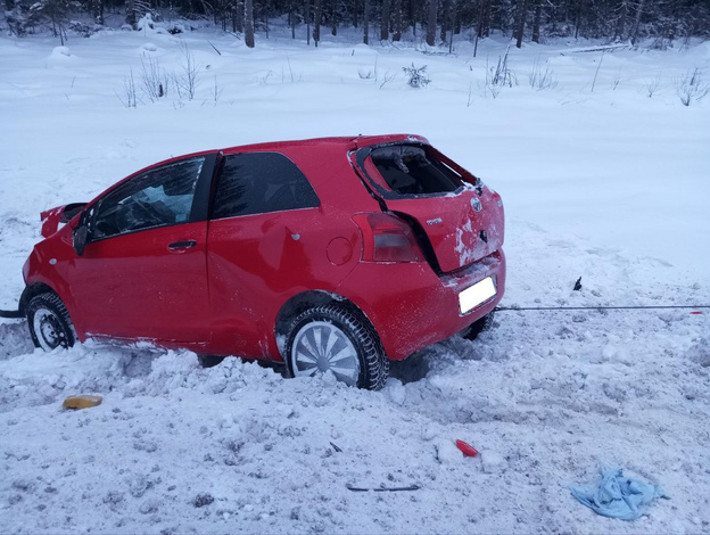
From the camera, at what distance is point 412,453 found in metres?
2.79

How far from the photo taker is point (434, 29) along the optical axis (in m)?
28.8

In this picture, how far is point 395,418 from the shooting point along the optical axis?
3.12 meters

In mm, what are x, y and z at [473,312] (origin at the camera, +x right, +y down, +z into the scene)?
(744, 281, 3488)

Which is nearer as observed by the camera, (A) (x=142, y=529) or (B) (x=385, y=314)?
(A) (x=142, y=529)

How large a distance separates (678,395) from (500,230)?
1482 millimetres

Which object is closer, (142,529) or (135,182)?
(142,529)

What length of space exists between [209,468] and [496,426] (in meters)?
1.52

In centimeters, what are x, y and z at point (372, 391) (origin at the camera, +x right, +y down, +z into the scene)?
(11, 74, 335)

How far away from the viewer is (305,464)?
2668mm

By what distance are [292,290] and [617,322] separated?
2734 millimetres

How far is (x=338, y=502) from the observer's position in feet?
7.91

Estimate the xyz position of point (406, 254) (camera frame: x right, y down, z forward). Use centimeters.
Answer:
(30, -7, 319)

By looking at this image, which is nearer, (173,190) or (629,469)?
(629,469)

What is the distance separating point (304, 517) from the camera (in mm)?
2309

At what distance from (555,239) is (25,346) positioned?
541 centimetres

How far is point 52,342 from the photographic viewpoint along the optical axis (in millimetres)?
4578

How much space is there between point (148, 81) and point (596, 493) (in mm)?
14362

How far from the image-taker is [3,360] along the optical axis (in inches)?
180

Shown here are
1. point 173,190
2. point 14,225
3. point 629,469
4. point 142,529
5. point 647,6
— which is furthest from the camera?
point 647,6

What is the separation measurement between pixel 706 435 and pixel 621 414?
0.41m

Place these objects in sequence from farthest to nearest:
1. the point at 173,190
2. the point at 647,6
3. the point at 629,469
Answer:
the point at 647,6, the point at 173,190, the point at 629,469

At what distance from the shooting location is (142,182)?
160 inches
